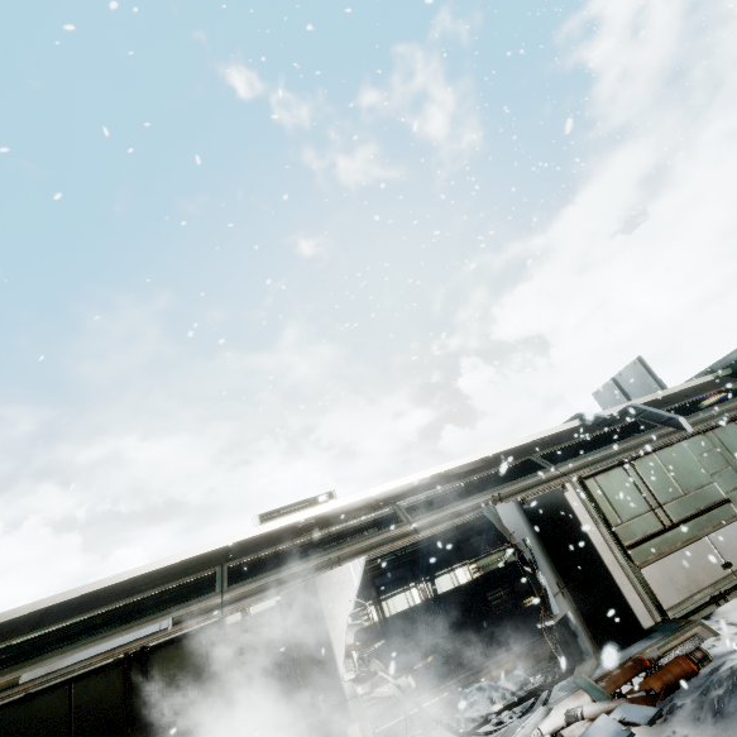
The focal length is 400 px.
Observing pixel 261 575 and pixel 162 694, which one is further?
pixel 261 575

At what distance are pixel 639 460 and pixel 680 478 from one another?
91cm

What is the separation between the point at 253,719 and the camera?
5.78 metres

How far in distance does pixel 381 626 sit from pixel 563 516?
8813mm

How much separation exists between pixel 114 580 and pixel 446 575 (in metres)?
10.7

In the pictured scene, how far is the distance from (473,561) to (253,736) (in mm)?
11165

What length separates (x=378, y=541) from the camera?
7572 mm

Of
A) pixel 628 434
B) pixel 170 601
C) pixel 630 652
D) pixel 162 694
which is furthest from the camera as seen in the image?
pixel 628 434

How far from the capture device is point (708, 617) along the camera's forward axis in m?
7.07

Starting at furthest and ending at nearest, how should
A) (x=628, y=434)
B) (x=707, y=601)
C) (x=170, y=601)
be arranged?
(x=628, y=434) → (x=170, y=601) → (x=707, y=601)

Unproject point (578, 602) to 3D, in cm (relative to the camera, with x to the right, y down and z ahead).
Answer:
(374, 420, 714)

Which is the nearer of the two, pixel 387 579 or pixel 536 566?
pixel 536 566

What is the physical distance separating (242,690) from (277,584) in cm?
147

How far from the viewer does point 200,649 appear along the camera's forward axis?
594 centimetres

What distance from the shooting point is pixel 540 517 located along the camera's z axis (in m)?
7.88

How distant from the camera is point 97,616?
7453mm

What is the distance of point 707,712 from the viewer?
14.4 feet

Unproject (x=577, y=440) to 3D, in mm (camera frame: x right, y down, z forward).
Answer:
(5216, 1841, 10073)

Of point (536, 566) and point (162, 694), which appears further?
point (536, 566)

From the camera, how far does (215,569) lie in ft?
24.6

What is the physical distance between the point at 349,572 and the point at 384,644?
30.4ft

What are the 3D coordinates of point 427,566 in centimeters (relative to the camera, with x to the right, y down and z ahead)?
(219, 737, 1479)

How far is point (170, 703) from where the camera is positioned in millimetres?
5573
